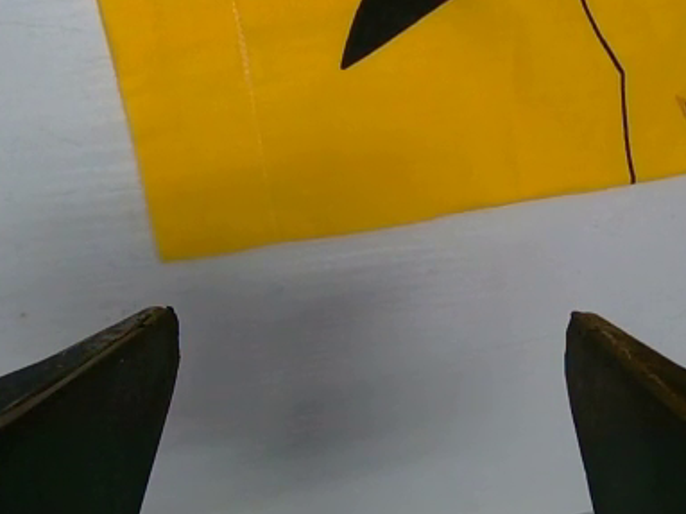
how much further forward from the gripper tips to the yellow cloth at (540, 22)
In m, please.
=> The yellow cloth at (540, 22): 0.141m.
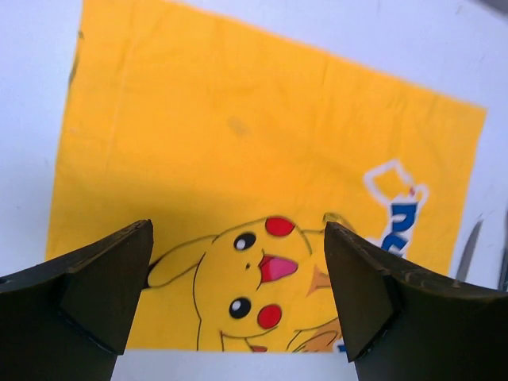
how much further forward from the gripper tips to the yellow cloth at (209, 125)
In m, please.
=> The yellow cloth at (209, 125): 0.200m.
